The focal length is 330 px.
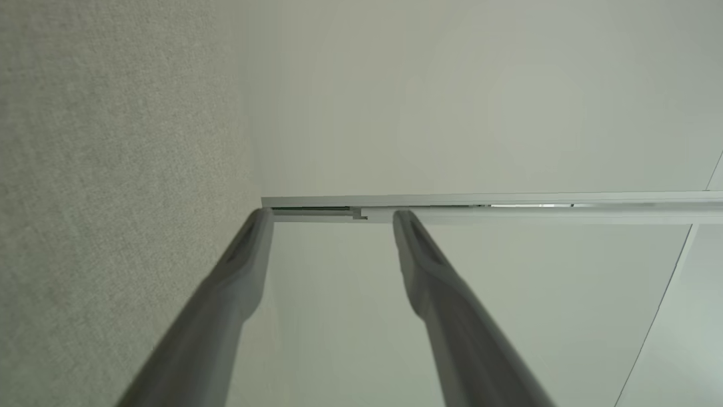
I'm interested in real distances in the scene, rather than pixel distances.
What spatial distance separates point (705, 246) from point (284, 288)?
0.936 m

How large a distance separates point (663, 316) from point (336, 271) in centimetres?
73.9

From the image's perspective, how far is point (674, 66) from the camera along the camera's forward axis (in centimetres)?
59.2

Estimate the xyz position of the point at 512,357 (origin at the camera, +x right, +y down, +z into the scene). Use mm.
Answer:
(28, 29, 63)

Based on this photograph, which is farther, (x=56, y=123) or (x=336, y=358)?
(x=336, y=358)

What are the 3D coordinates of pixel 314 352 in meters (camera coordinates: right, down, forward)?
(-0.141, 0.447, 0.974)

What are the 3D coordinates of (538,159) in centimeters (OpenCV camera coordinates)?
(36.7, -9.1, 69.0)

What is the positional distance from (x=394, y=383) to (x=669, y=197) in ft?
2.789

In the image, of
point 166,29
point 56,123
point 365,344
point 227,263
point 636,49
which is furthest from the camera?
point 365,344

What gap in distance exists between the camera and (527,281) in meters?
0.723

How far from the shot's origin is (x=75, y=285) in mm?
143

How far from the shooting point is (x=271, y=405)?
421 mm

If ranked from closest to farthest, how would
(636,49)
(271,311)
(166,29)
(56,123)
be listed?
1. (56,123)
2. (166,29)
3. (271,311)
4. (636,49)

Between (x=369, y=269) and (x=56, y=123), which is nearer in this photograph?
(x=56, y=123)

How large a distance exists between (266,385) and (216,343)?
40.2 cm

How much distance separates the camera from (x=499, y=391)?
57mm

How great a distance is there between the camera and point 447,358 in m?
0.070

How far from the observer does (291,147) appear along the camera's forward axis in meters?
0.702

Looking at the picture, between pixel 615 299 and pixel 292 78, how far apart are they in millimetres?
838

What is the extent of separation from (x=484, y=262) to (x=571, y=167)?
0.878 feet

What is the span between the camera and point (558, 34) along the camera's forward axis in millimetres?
585

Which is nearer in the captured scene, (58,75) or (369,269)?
(58,75)

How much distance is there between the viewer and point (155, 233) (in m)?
0.201
